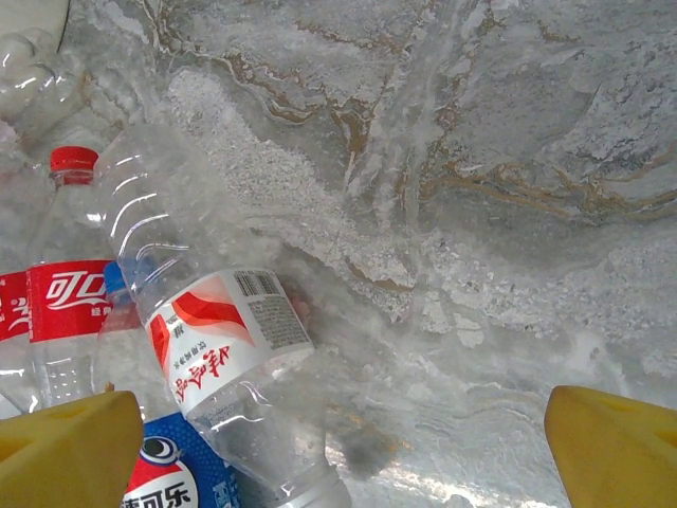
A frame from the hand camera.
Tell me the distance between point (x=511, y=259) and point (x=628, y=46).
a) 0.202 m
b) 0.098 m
b
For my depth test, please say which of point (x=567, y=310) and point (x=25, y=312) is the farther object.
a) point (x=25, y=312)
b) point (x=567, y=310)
a
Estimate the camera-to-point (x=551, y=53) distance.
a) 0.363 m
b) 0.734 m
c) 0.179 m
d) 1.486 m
c
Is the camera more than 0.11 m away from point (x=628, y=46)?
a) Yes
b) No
a
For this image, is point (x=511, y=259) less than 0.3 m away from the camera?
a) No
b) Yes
b
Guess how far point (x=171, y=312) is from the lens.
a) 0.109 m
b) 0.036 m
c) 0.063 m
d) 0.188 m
d
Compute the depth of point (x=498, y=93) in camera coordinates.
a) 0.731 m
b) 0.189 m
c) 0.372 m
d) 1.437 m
b
